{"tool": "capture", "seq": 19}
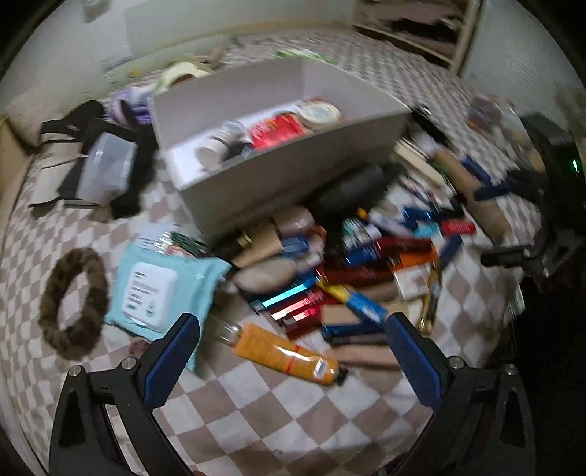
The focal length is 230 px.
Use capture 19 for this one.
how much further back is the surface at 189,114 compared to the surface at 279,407 14.5 centimetres.
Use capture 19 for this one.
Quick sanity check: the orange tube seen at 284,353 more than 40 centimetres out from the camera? Nope.
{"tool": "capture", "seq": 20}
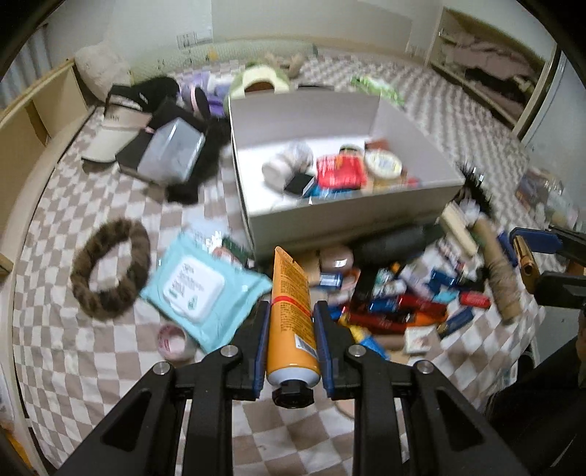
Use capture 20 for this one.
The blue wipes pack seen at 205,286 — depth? 23.1 centimetres.
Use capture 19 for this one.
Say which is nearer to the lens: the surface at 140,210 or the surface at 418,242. The surface at 418,242.
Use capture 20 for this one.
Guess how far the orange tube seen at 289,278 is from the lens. 14.1 centimetres.
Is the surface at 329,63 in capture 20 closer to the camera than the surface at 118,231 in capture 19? Nope.
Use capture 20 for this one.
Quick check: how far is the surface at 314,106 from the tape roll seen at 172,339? 44.1 centimetres.
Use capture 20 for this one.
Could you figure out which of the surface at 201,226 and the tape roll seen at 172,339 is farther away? The surface at 201,226.
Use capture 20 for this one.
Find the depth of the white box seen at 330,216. 23.4 centimetres.
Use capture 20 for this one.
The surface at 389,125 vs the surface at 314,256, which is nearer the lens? The surface at 314,256.
